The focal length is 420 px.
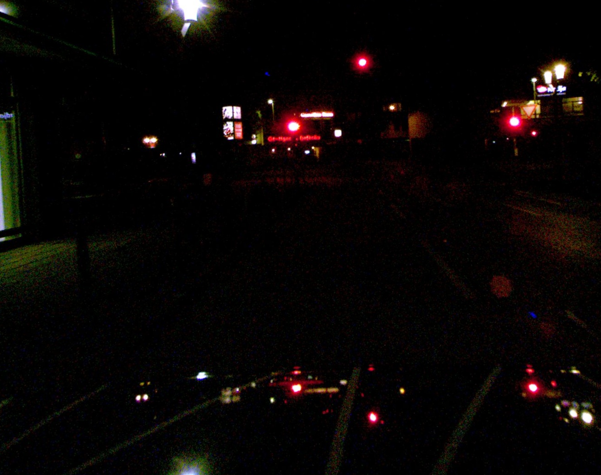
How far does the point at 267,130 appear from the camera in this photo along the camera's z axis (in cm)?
5427

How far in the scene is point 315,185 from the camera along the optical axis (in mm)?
21402

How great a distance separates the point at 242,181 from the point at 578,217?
2206 centimetres

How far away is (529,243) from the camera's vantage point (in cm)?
689

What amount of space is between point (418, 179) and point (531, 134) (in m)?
25.2

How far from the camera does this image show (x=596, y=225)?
787 centimetres

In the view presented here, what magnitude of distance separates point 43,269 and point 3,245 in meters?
2.04

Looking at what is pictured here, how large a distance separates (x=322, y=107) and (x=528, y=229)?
166 feet

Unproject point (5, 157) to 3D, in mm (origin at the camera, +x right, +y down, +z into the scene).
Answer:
(-5293, -1594, 8500)

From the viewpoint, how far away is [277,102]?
53.7 m

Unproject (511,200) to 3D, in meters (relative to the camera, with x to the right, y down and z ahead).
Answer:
(6.86, -1.16, 12.46)

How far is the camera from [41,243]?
372 inches

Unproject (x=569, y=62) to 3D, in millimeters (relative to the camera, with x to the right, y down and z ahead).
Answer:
(27830, -17554, 36517)

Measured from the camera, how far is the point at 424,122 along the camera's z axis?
56.7 meters

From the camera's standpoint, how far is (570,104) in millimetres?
37565

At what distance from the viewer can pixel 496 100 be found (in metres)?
41.8

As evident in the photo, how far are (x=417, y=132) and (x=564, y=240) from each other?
5631 centimetres
